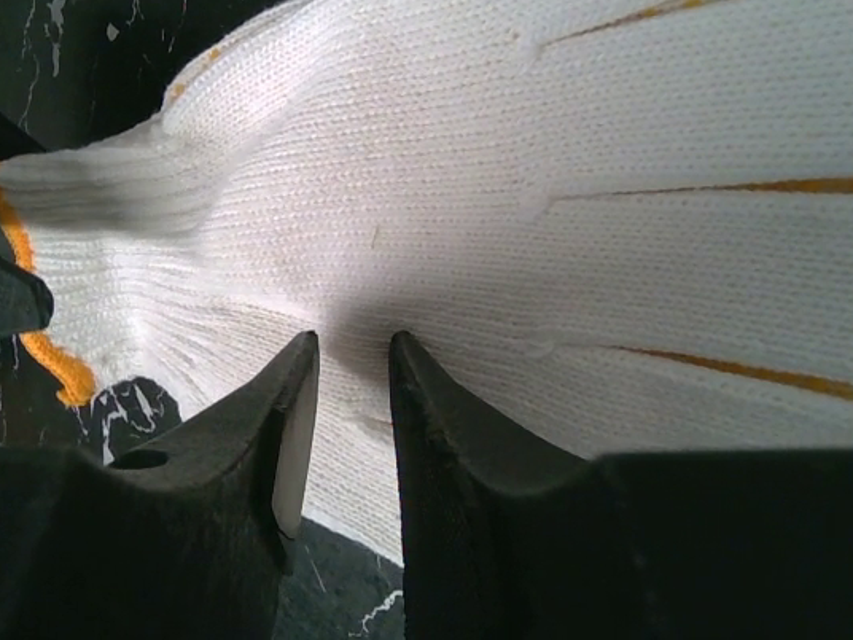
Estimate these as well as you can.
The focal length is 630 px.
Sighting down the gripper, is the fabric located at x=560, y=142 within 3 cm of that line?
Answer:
No.
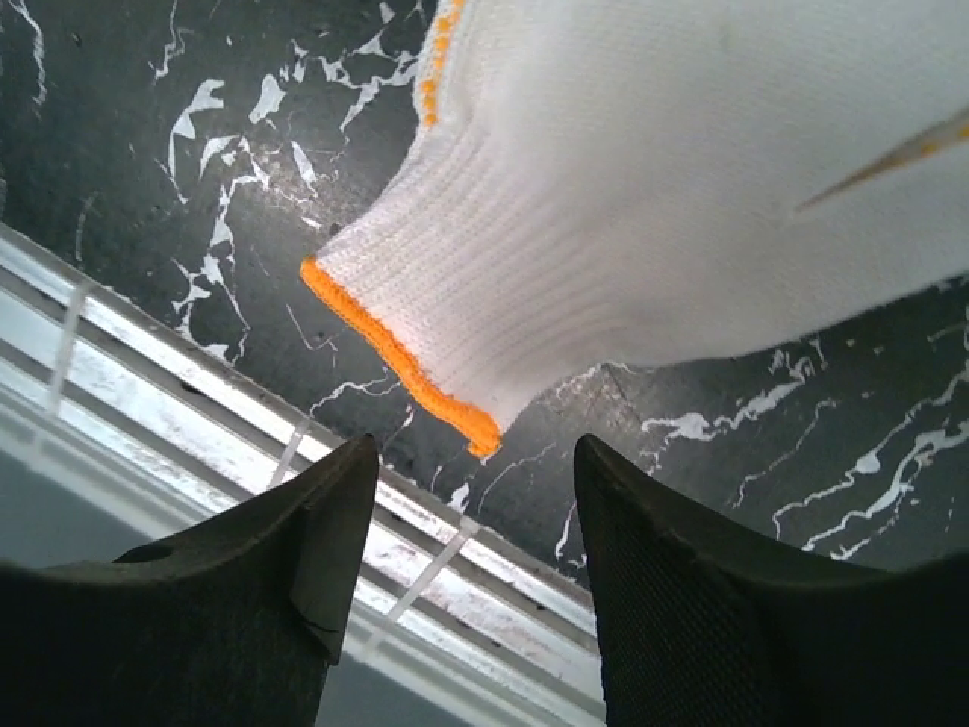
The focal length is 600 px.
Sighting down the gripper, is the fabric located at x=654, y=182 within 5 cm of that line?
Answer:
No.
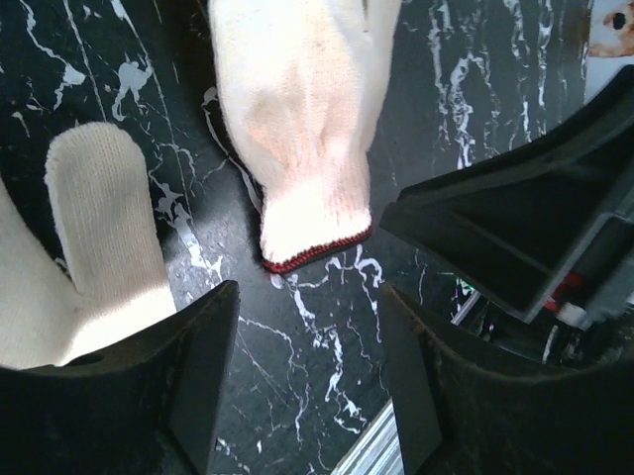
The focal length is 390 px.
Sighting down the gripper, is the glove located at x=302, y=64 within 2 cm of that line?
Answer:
No.
